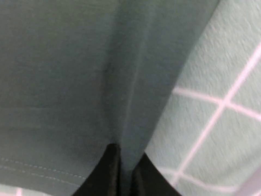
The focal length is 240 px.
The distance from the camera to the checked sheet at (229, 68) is 3.9 inches.
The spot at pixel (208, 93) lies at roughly 4.1 inches from the camera.
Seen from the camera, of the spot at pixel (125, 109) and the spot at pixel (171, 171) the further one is the spot at pixel (171, 171).
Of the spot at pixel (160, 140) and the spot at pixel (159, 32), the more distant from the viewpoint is the spot at pixel (160, 140).
